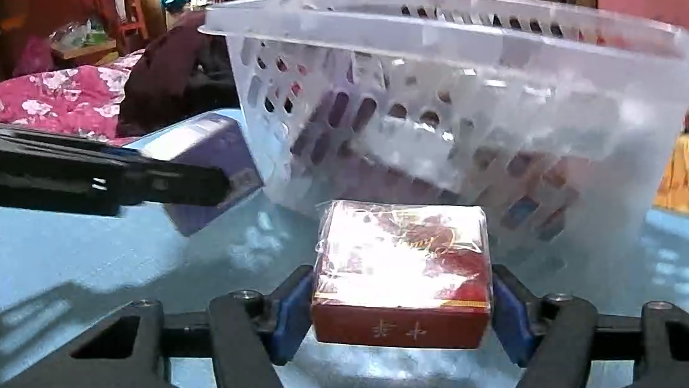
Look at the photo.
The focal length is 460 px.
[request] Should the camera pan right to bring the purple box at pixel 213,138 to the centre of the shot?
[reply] No.
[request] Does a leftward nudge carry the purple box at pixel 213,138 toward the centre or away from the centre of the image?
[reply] Away from the centre.
